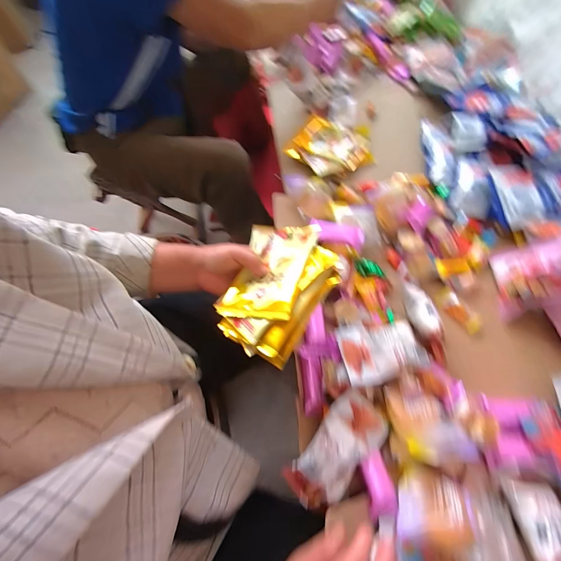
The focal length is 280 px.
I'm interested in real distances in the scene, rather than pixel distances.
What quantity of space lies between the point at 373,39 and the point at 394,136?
35.9cm

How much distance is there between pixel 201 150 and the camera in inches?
26.79

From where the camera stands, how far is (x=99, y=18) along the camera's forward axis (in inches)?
29.23

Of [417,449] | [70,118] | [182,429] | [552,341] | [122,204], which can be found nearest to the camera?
[182,429]

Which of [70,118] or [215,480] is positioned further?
[70,118]

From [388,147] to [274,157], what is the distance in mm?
434

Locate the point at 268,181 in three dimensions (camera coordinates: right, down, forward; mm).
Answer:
(-45, -372, 1076)

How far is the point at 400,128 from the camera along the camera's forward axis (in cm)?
71.7

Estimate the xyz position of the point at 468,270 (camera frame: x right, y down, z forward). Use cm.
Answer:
(33.5, -1.7, 50.8)

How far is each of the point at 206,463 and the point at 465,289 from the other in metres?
0.49

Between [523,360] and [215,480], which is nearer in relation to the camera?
[215,480]

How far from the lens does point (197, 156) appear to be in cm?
67.7

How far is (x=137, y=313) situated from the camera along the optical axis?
294 mm

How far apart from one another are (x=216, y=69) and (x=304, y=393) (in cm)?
104.5

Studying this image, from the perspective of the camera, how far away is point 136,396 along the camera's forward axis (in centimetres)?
26.5

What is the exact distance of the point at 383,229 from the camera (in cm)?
53.8

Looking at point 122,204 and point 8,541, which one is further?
point 122,204

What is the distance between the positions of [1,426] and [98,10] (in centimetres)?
98.7

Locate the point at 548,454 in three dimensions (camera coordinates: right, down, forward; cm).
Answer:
(34.8, 22.6, 36.7)

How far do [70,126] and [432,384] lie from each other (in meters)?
0.99

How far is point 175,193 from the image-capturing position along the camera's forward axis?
813 millimetres

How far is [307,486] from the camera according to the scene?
1.165 feet

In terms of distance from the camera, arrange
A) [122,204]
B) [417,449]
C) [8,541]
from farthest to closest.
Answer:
[122,204], [417,449], [8,541]
